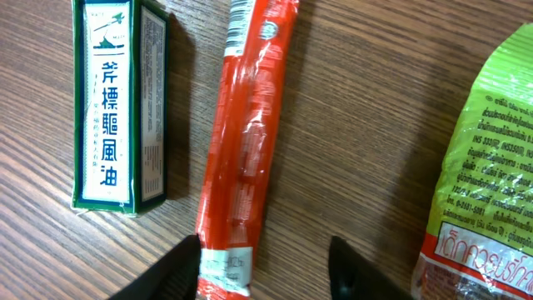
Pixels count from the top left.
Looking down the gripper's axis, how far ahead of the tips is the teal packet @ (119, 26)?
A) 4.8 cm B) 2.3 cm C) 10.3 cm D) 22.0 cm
A
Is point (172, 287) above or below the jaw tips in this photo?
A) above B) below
B
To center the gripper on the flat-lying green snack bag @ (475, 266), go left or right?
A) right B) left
A
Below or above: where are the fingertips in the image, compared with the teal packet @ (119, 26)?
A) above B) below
B
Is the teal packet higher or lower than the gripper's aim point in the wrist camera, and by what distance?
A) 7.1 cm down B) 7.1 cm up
B
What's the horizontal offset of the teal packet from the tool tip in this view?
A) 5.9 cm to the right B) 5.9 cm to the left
B
